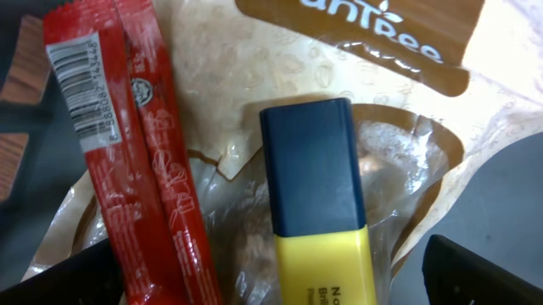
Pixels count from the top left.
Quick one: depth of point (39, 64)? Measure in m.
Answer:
0.085m
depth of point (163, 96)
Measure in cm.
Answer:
7.3cm
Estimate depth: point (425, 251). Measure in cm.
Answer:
8.6cm
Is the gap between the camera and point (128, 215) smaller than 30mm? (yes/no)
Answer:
no
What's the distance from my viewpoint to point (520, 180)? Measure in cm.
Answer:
10.8cm
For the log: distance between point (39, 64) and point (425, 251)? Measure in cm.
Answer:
13.4cm
